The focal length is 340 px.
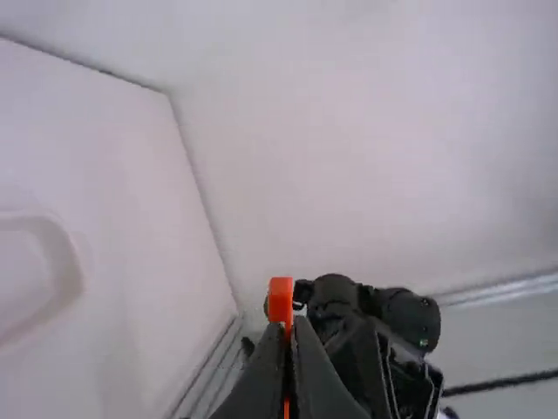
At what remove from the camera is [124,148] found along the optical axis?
717mm

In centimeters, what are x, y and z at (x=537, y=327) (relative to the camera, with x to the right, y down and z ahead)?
(67.4, 30.8, 90.5)

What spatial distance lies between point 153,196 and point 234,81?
41.9 cm

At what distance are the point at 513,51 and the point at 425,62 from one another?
21.3 centimetres

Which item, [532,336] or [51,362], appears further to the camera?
[532,336]

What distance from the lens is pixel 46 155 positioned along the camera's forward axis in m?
0.520

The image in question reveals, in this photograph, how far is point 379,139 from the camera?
0.933 metres

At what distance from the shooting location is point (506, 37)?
2.801 feet

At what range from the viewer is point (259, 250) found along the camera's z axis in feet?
3.367

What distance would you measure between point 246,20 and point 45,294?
0.643 meters

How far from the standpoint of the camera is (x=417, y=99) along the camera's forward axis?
0.905 meters

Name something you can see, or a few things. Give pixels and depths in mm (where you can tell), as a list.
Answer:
- red tie (279, 301)
- wall (366, 131): 936 mm

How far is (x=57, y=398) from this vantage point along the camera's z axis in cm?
43.6

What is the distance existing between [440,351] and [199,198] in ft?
2.713

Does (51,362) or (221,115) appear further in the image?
(221,115)

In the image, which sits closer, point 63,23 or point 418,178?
point 63,23

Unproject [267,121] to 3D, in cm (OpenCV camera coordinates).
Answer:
(-5.5, -26.0, 97.2)

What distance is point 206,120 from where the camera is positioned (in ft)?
3.277
